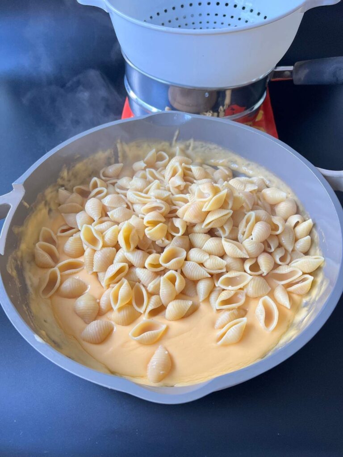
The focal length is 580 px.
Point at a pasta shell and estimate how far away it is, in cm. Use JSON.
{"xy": [159, 365], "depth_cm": 44.9}
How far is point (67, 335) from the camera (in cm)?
47.8
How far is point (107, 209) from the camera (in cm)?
54.7
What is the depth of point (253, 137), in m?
0.542
